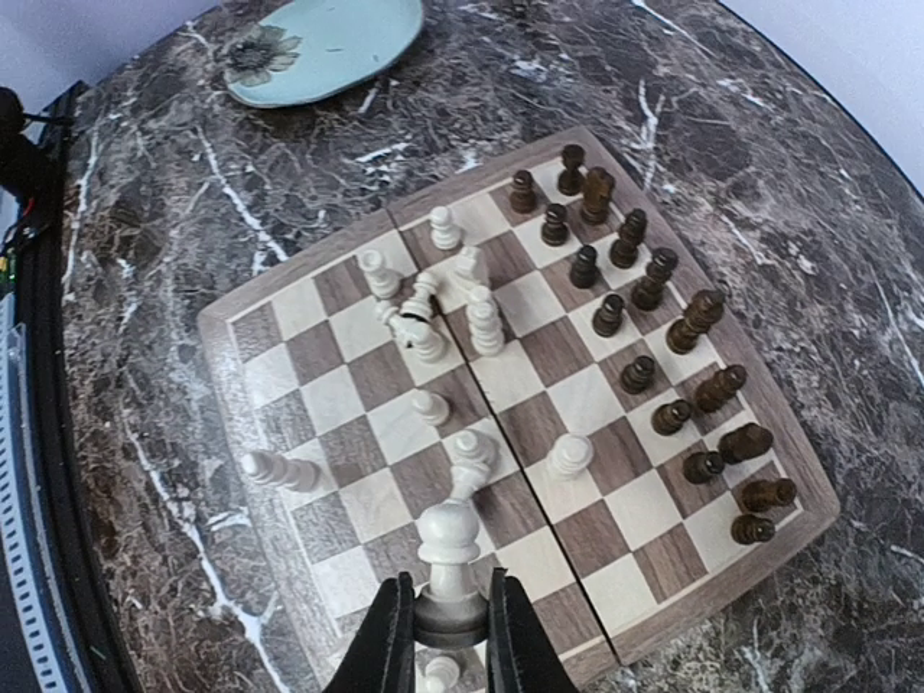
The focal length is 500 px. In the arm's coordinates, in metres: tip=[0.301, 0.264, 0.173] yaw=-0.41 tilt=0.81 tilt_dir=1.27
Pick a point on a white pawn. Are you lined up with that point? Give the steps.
White pawn: pixel (383, 280)
Where the gripper would land if lowered vertically: (486, 557)
Offset right in the image ≈ -0.051 m
Offset up in the image ≈ 0.143 m
Image right, in the arm's axes = (cos(yaw), sin(yaw)) = (cos(-0.41), sin(-0.41)) = (0.917, -0.399)
Image up, in the arm's axes = (-sin(yaw), cos(yaw)) = (0.399, 0.917)
Move = offset right × image right + offset up × image up = -0.051 × (0.917, -0.399) + 0.143 × (0.399, 0.917) = (0.010, 0.151) m
New position = tip + move = (0.301, 0.264) + (0.010, 0.151) = (0.311, 0.415) m
Distance to move = √(0.010² + 0.151²) = 0.151 m
Lined up (within 0.02 m)? 0.151 ≥ 0.02, so no
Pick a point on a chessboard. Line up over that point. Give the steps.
Chessboard: pixel (624, 555)
Where the gripper would land if lowered vertically: (486, 557)
Offset right in the image ≈ 0.066 m
Offset up in the image ≈ -0.003 m
Image right, in the arm's axes = (cos(yaw), sin(yaw)) = (cos(-0.41), sin(-0.41)) = (0.917, -0.399)
Image up, in the arm's axes = (-sin(yaw), cos(yaw)) = (0.399, 0.917)
Move = offset right × image right + offset up × image up = 0.066 × (0.917, -0.399) + (-0.003) × (0.399, 0.917) = (0.059, -0.029) m
New position = tip + move = (0.301, 0.264) + (0.059, -0.029) = (0.360, 0.235) m
Distance to move = √(0.059² + (-0.029)²) = 0.066 m
Lined up to begin with (within 0.02 m)? 0.066 ≥ 0.02, so no
